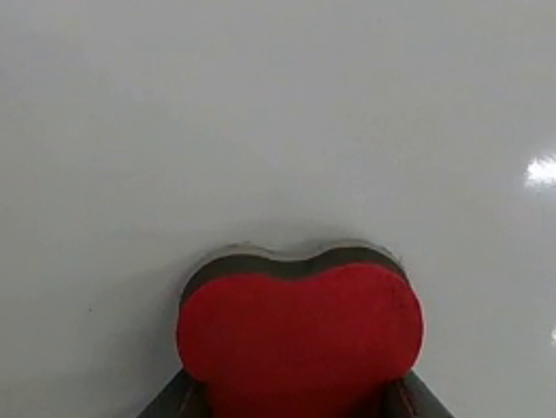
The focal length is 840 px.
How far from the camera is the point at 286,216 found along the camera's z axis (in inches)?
5.77

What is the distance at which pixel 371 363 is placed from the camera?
13.0cm

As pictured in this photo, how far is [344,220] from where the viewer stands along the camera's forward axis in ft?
0.48

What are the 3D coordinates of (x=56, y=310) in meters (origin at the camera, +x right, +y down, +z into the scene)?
(-0.039, 0.018, 0.148)

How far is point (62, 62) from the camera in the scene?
0.14 metres

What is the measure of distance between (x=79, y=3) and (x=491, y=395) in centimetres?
10.2

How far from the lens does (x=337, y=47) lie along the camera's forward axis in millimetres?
141

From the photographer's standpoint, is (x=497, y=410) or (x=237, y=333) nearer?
(x=237, y=333)

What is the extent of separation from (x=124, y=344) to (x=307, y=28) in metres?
0.06

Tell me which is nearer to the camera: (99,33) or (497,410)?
(99,33)

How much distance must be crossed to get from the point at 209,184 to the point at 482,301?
0.179ft

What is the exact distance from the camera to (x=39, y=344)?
0.15 m

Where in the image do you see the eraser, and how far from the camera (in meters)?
[299, 380], 0.131 meters

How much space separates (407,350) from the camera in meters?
0.13

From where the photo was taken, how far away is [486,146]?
5.75 inches

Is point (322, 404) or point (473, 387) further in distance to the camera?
point (473, 387)

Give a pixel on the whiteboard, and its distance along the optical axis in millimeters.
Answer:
(260,18), 139 millimeters

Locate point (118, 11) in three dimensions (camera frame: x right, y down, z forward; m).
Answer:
(-0.025, -0.031, 0.137)

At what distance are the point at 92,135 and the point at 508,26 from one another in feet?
0.23
